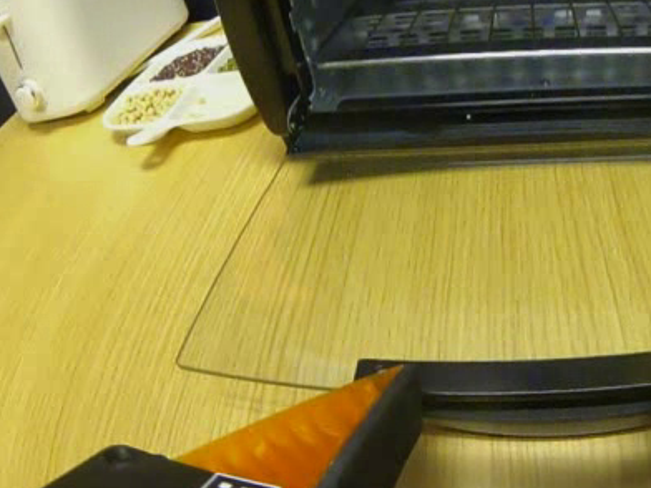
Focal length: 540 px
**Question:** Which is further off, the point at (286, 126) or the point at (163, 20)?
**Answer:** point at (163, 20)

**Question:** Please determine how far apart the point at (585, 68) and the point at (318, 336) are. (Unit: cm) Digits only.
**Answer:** 19.1

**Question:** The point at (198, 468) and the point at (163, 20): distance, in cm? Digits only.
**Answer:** 51.9

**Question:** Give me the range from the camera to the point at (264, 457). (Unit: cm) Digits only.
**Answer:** 11.3

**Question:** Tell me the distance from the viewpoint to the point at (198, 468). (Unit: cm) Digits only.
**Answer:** 10.1

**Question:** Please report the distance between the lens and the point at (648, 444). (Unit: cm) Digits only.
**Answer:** 14.3

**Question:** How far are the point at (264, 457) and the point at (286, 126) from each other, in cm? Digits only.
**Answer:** 21.2

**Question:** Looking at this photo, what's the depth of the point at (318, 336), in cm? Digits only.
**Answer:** 22.3

